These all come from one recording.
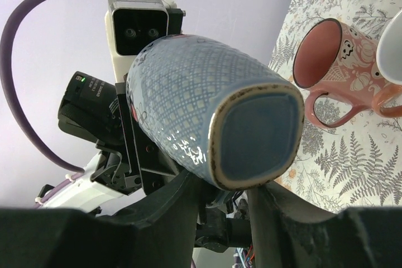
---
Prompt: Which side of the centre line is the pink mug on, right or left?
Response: Right.

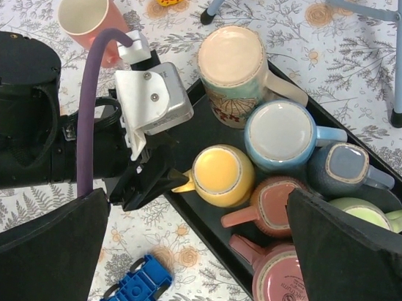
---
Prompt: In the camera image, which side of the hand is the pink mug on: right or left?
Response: Left.

